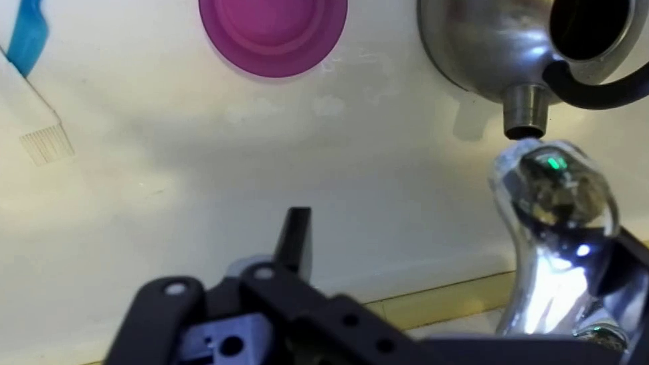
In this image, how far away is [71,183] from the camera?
46.7cm

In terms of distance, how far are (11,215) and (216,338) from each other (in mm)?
435

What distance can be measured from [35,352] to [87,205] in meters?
0.147

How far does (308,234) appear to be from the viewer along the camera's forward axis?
141mm

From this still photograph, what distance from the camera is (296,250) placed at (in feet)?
0.425

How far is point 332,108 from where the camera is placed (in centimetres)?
48.8

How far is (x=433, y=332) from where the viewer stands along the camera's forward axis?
0.415 m

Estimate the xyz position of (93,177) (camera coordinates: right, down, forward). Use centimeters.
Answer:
(-21.4, -0.5, 46.9)

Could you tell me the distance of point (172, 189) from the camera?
0.490 meters

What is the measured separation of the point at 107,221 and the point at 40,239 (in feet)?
0.184

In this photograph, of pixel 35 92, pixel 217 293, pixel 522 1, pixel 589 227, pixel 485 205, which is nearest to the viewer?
pixel 217 293

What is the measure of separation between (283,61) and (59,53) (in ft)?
0.607

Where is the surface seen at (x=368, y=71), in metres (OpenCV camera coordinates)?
(0.043, -0.109, 0.479)

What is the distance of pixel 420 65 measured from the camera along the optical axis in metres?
0.487

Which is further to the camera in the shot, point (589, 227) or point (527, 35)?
point (527, 35)

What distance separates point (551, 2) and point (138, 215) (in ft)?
1.349

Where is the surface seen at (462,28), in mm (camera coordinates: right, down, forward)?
(118, -131, 411)

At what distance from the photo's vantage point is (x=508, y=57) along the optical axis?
1.311 feet

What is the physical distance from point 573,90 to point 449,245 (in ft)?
0.560

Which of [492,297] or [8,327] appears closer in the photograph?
[8,327]

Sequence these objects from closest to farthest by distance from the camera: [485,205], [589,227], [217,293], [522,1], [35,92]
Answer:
[217,293] → [589,227] → [522,1] → [35,92] → [485,205]

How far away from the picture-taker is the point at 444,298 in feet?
1.392

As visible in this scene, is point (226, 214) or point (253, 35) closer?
point (253, 35)
